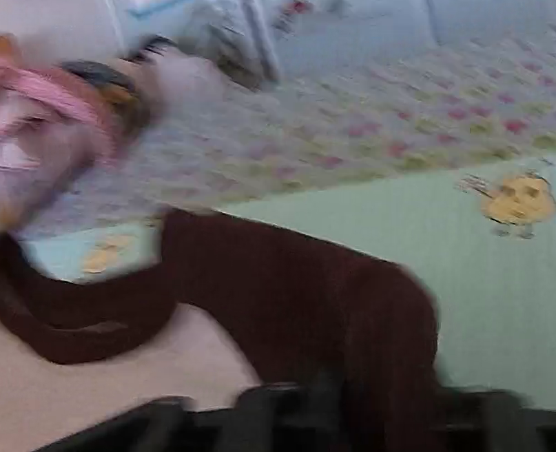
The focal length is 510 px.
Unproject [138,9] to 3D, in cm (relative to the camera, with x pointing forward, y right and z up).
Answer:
(222.3, -69.4, 100.5)

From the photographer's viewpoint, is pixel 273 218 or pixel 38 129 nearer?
pixel 273 218

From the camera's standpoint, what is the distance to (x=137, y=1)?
220.3 centimetres

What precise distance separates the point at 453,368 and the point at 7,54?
4.161 ft

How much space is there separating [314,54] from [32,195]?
1.392 m

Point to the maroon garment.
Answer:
(313, 290)

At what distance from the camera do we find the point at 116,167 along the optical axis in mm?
1035

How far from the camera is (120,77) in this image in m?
1.430

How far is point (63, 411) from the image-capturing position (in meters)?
0.417

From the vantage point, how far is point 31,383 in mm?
474

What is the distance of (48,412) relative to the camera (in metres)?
0.425

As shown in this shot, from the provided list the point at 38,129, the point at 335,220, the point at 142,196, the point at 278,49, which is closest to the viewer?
the point at 335,220

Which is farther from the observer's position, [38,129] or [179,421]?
[38,129]

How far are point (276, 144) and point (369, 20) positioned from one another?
4.706ft

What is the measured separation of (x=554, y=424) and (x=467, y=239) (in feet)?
1.187

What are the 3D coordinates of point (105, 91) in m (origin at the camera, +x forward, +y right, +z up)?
(1.336, -0.485, 0.363)

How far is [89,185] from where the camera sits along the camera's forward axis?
101.0cm

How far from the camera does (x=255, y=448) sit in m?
0.073

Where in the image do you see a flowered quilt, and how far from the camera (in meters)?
(520, 104), 0.619 meters
